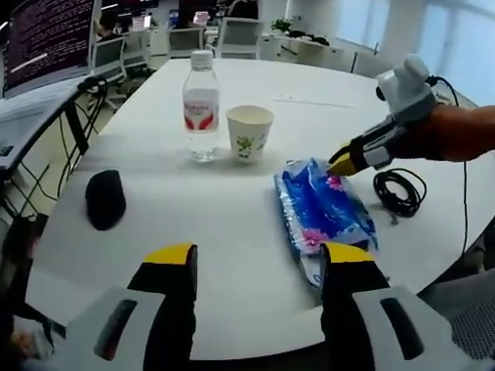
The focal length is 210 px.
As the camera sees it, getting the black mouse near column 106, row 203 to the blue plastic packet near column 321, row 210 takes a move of 0.284 m right, 0.003 m down and 0.023 m forward.
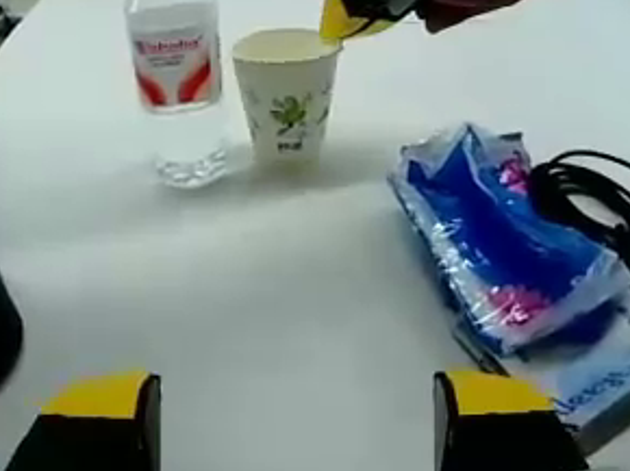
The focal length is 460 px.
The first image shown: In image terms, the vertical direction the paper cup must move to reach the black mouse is down.
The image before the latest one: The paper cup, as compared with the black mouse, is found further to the right in the image.
